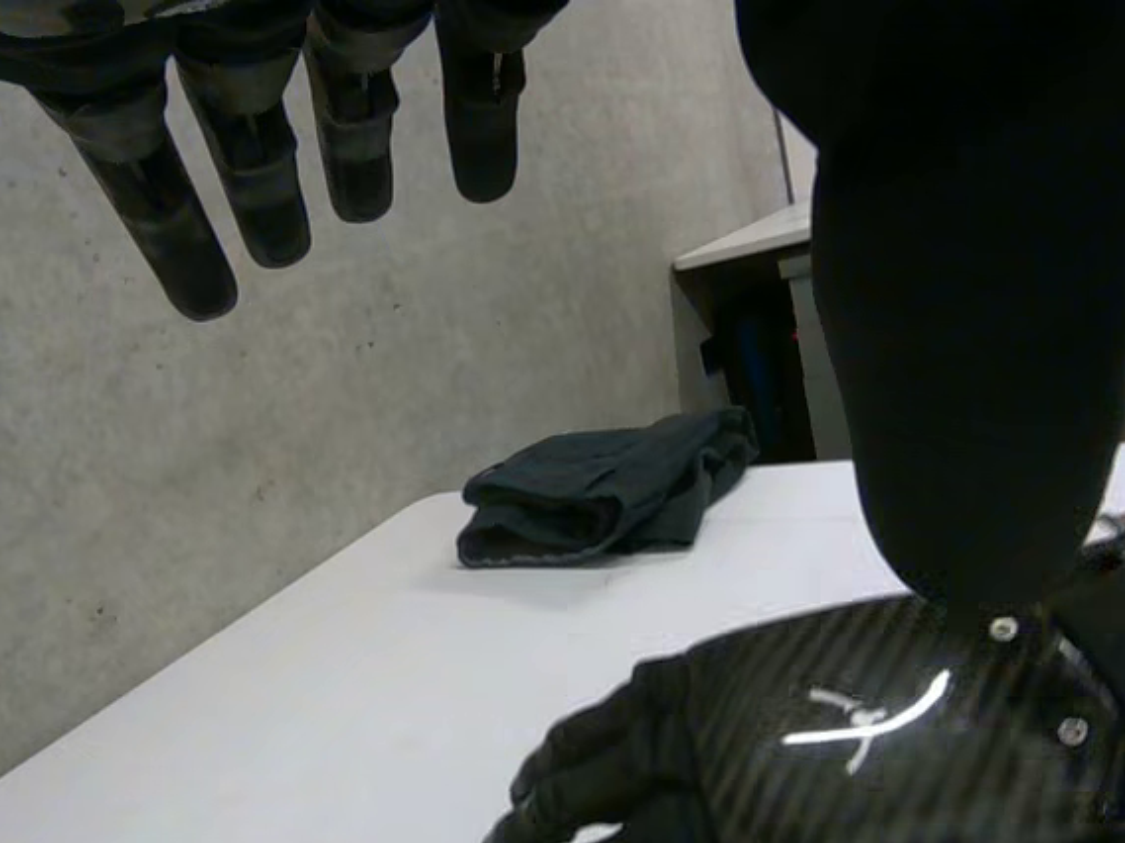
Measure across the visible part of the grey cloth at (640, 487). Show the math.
Actual size ≈ 25.6 cm
Opposite edges: (474, 515), (743, 470)
Size in pixels = √((743 − 474)² + (515 − 470)²) = 273 px
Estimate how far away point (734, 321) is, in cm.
191.4
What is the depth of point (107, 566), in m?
0.692
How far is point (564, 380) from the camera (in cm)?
135.4
